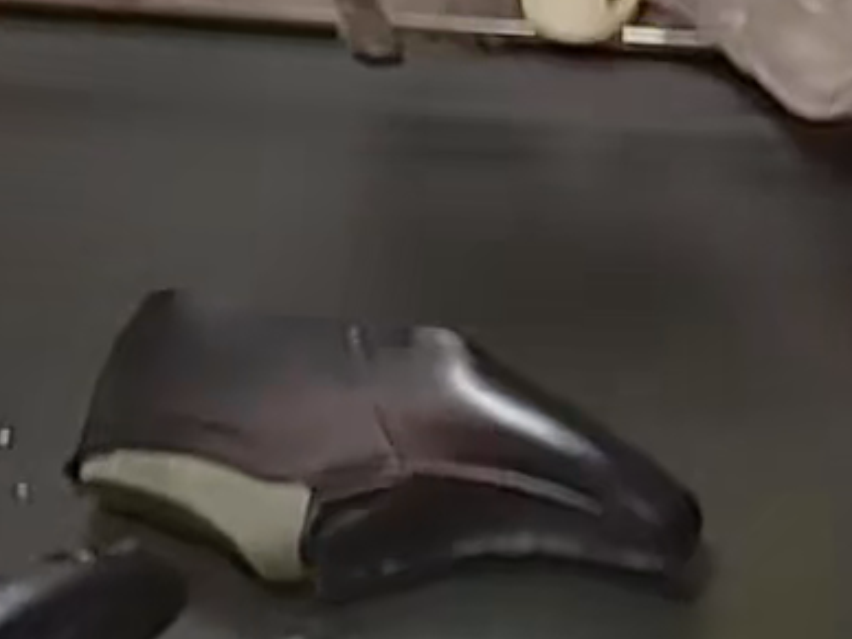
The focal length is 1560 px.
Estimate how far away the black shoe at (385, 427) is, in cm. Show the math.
Edge pixels: (83, 423), (702, 513)
Actual size across the view ≈ 27.9 cm
Size in pixels = sqrt((702 - 83)^2 + (513 - 423)^2) = 626 px
Distance from the camera = focal length * actual size / size in pixels = 1560 * 27.9 / 626 = 69.5 cm
